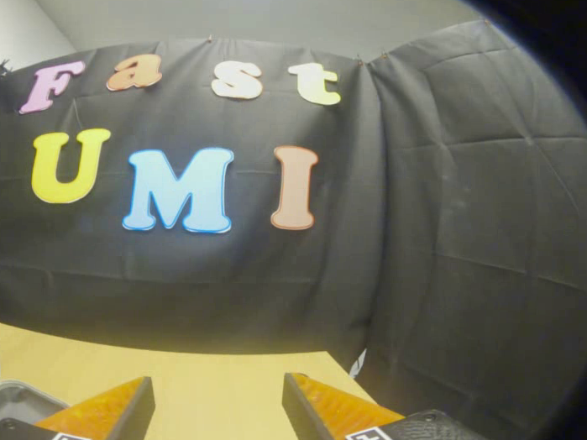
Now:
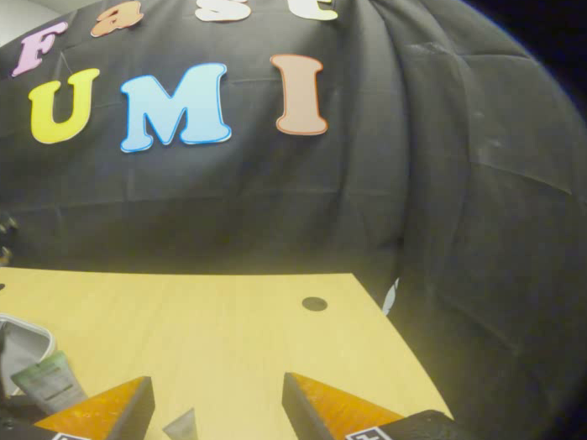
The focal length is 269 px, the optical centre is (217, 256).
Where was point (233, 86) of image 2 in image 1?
[236, 177]
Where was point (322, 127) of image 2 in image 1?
[309, 222]
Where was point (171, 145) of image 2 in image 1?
[173, 230]
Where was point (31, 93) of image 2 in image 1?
[36, 140]
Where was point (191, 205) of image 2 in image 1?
[184, 288]
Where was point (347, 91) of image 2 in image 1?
[335, 183]
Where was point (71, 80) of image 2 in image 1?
[81, 137]
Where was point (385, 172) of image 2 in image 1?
[360, 263]
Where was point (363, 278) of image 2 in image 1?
[335, 353]
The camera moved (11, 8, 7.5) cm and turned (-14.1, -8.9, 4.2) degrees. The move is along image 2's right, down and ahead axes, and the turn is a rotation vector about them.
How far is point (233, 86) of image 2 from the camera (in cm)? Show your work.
In image 1: (236, 177)
Lens distortion: too large to triangulate
Estimated depth ≈ 66.1 cm
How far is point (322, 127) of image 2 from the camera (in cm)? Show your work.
In image 1: (309, 222)
Lens distortion: too large to triangulate
Estimated depth ≈ 67.3 cm
